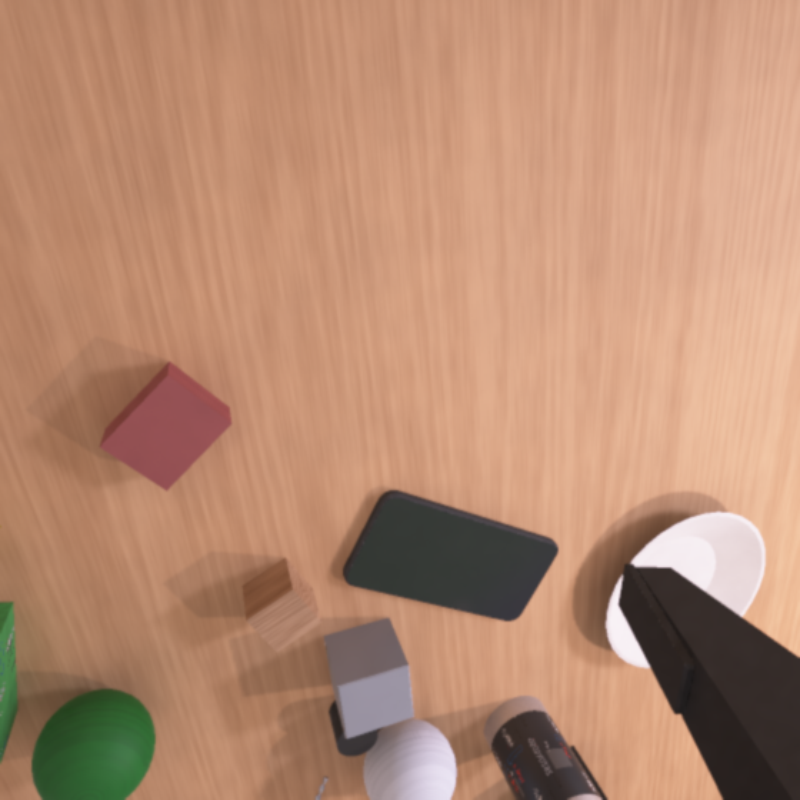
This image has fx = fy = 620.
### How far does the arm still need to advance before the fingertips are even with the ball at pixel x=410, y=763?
23.5 cm

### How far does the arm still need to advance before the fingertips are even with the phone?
28.0 cm

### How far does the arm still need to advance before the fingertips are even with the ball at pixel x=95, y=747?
17.5 cm

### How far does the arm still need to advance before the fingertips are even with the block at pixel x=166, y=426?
21.2 cm

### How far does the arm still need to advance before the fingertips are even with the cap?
24.5 cm

